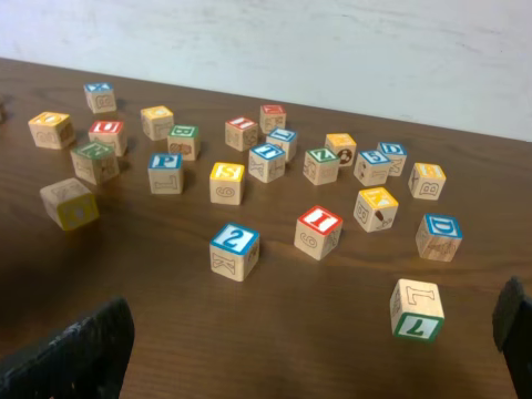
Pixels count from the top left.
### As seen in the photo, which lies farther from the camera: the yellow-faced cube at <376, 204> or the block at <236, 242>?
yellow-faced cube

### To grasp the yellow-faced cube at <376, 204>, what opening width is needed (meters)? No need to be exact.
0.04

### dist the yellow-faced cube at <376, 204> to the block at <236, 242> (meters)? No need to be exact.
0.14

